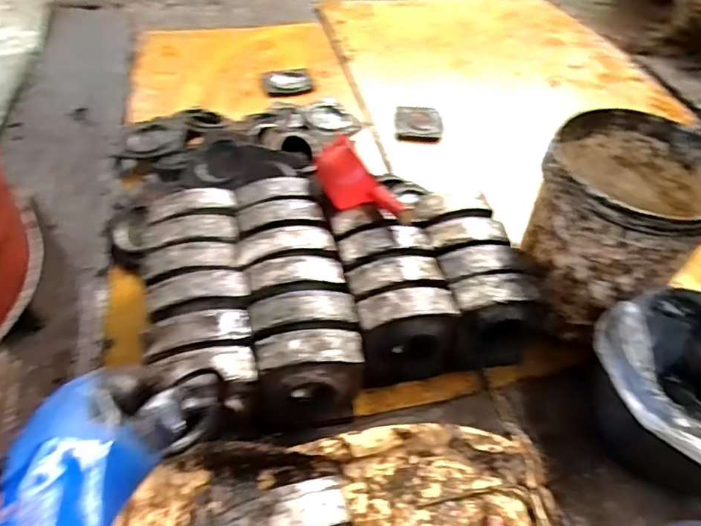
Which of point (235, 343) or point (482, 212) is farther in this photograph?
point (482, 212)

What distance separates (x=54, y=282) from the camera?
39.25 inches

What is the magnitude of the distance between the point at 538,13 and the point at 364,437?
5.336 feet

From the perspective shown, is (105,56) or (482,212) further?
(105,56)

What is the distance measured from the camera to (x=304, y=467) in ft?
2.755

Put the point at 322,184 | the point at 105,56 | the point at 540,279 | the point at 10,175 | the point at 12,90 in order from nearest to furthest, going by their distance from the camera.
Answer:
the point at 540,279 < the point at 322,184 < the point at 10,175 < the point at 12,90 < the point at 105,56

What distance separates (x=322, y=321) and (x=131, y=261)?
0.486 meters

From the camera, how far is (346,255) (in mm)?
922

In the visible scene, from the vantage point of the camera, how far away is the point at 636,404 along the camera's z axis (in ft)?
2.422

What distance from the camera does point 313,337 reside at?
2.598 ft

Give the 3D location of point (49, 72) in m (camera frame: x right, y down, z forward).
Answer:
(-0.820, -0.520, 1.467)

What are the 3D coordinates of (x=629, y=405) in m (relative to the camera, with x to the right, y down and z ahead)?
(0.393, 0.200, 0.746)

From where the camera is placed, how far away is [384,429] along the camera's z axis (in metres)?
0.846

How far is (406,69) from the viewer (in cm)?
163.7

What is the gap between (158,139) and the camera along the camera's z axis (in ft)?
4.150

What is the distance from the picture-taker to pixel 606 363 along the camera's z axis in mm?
810

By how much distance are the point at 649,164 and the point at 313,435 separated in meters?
0.782

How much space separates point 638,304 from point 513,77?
1.004 meters

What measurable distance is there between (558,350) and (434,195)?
0.373 meters

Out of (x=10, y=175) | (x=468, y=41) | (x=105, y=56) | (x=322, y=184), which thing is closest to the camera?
(x=322, y=184)

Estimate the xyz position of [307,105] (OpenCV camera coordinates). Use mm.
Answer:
(-115, -421, 1431)

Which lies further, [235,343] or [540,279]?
[540,279]

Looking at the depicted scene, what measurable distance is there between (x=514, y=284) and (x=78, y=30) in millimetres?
1477
